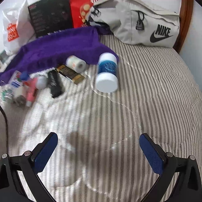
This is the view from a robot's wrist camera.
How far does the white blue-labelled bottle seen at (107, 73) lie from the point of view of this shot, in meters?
0.145 meters
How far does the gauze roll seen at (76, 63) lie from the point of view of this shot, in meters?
0.172 meters
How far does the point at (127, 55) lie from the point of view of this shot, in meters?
0.230 meters
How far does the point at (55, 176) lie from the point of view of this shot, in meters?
0.094 meters
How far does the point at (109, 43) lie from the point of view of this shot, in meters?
0.269 meters
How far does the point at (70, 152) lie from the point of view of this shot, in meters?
0.115 meters
